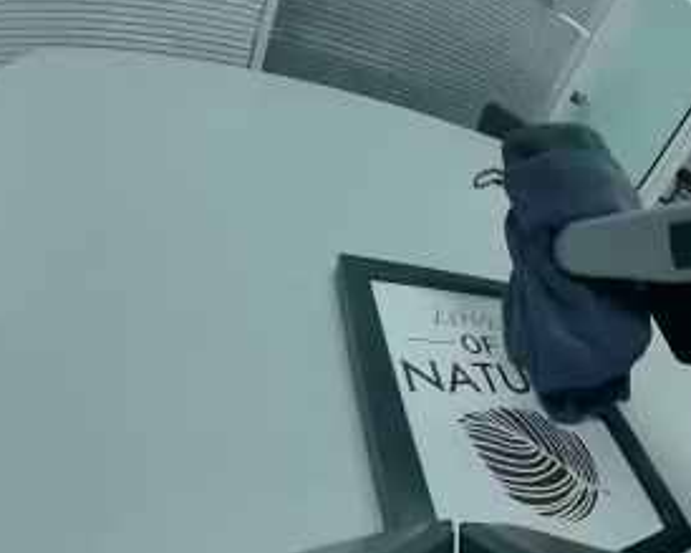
1. How far away does the surface at (160,374) sit from the point where this was shot (inches)? Tell me briefly.
About 6.1 inches from the camera.
2. How far away does the cloth near (566,286) sit from the point where this was shot (inches)? Tell me briefly.
About 6.6 inches from the camera.
3. How far away does the surface at (281,92) sit from the point where this was shot (inches)? Tell me briefly.
About 23.1 inches from the camera.
4. How far away does the surface at (303,200) sit from the point where this was shot (inches)? Tell me briefly.
About 12.2 inches from the camera.
5. How far away does the surface at (450,455) sit from the point where this was shot (inches)? Tell me briefly.
About 5.5 inches from the camera.
6. How far away does the surface at (311,102) sit from the point where this was shot (inches)? Tell me briefly.
About 23.0 inches from the camera.
